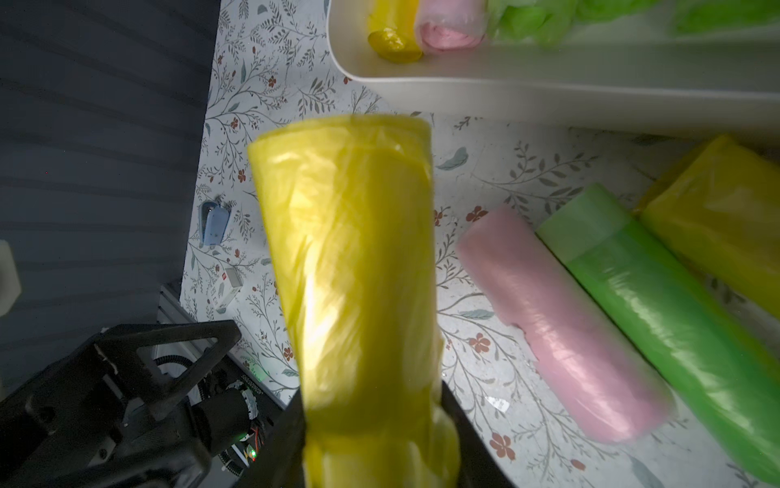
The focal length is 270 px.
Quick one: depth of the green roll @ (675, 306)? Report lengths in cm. The depth is 13.9cm.
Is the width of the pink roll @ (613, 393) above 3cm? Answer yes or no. Yes
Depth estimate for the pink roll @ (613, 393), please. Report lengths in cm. Looks like 14.5cm.
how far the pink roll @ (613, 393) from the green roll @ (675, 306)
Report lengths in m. Best guess: 0.052m.
